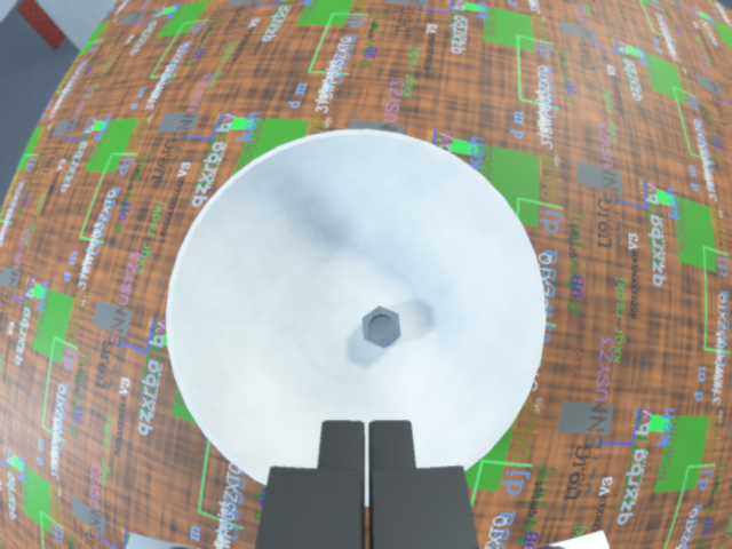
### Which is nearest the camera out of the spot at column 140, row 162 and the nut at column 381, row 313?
the nut at column 381, row 313

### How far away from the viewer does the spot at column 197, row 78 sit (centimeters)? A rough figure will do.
27 cm

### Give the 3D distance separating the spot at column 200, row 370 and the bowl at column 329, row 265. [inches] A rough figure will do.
4 in

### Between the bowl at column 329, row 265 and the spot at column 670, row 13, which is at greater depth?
the spot at column 670, row 13

